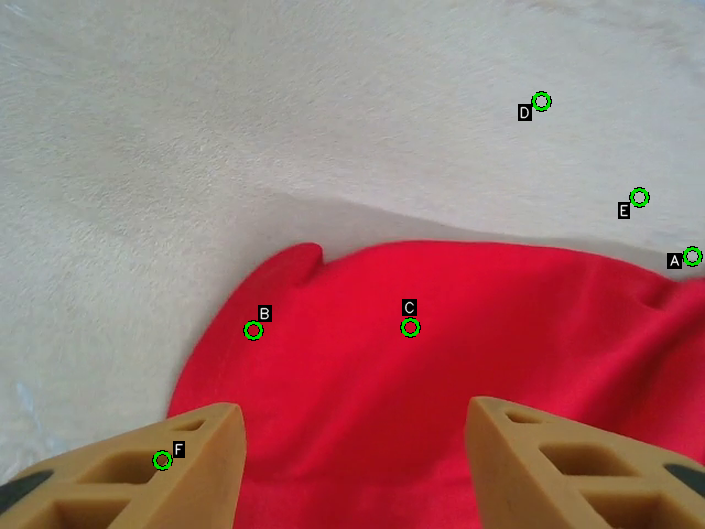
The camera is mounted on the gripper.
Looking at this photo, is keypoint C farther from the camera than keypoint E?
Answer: nope
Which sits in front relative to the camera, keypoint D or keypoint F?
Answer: keypoint F
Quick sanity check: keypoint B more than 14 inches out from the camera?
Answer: nope
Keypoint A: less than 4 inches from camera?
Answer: nope
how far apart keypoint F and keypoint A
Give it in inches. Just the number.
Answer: 9.6
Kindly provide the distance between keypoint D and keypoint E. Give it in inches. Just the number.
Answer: 2.7
